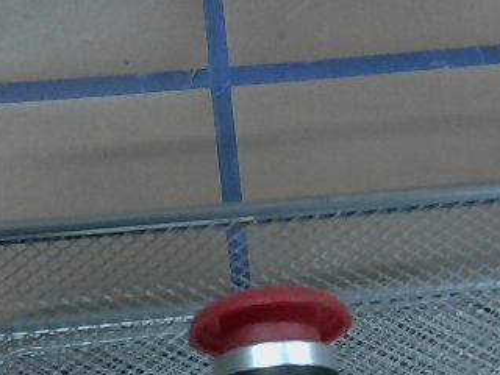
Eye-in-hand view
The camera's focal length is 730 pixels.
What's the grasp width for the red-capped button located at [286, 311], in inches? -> 0.5 inches
